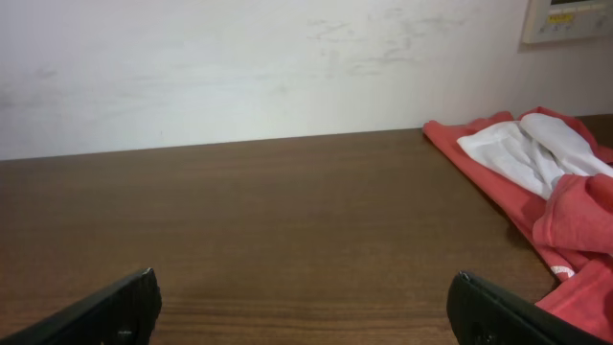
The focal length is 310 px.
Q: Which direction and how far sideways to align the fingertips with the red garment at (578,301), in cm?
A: For the red garment at (578,301): 23.0 centimeters to the right.
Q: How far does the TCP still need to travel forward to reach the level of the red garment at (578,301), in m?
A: 0.120 meters in the pointing direction.
